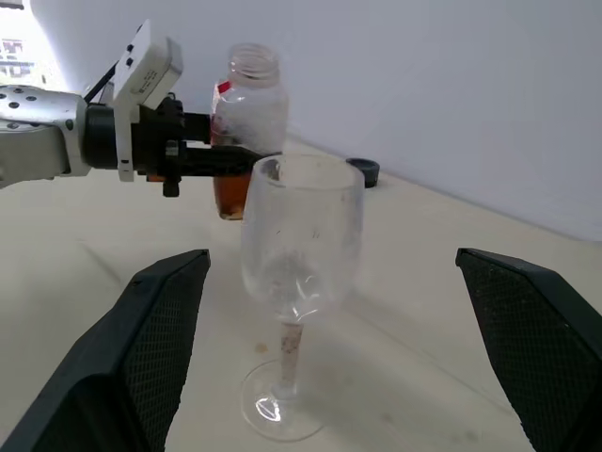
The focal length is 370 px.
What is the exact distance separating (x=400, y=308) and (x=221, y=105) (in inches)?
9.87

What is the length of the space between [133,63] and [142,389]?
23.4cm

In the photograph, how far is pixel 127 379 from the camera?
5.9cm

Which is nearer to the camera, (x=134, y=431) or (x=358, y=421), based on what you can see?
(x=134, y=431)

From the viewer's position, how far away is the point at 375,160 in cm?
71.9

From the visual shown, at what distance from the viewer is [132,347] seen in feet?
0.199

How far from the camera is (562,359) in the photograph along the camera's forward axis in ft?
0.210

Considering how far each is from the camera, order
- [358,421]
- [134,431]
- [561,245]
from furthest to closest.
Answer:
[561,245]
[358,421]
[134,431]

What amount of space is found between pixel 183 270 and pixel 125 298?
0.049 ft

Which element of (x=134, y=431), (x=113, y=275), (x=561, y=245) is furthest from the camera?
(x=561, y=245)

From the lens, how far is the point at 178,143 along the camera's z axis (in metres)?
0.278

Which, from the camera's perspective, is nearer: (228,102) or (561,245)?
(228,102)

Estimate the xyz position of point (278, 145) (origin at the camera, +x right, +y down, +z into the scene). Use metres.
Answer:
(-0.013, -0.070, 0.314)

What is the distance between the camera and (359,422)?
254 mm

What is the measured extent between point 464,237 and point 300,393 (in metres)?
0.361

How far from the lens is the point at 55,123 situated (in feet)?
0.829

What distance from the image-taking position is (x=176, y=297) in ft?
0.256

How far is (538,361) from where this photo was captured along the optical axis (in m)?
0.070

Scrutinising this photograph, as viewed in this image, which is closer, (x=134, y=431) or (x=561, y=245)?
(x=134, y=431)

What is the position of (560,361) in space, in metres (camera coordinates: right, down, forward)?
(0.047, 0.024, 0.065)

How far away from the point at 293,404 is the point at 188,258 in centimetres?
20.9

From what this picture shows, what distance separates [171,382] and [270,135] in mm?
252

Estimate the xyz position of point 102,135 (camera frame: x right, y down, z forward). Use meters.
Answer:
(-0.139, -0.067, 0.266)
